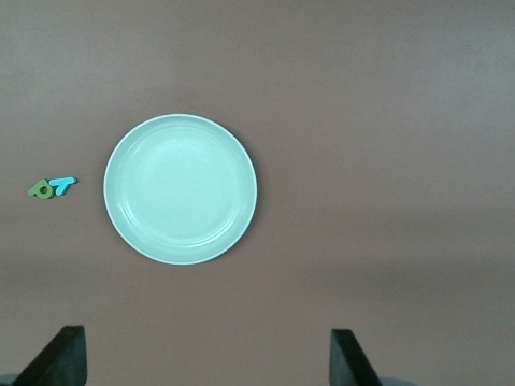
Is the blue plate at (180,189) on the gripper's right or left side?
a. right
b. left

b. left

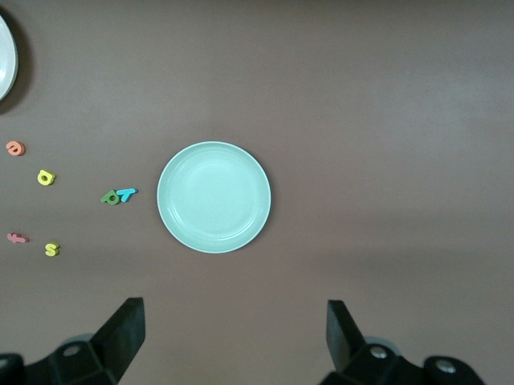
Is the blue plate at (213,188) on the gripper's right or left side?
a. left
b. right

a. left

